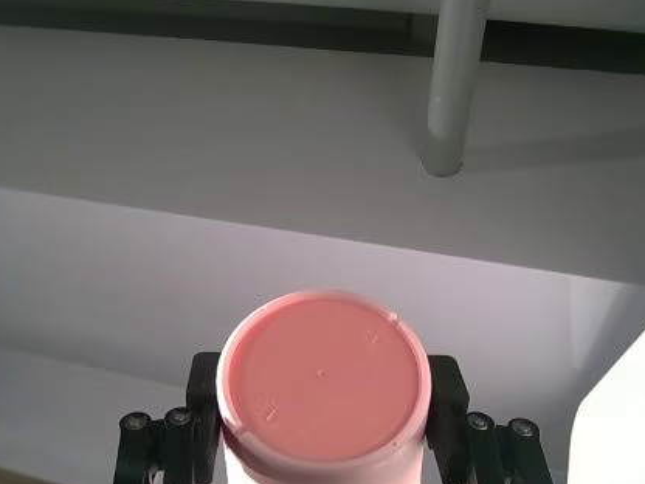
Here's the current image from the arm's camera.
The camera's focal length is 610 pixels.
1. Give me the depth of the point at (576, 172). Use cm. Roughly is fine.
76 cm
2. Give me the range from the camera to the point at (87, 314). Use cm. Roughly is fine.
100 cm
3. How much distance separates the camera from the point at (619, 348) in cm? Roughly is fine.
74 cm
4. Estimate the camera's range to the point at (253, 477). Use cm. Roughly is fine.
14 cm
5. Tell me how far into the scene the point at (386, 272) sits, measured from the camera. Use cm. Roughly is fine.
73 cm
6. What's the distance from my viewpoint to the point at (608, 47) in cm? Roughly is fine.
92 cm
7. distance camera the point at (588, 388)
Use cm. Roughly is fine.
82 cm
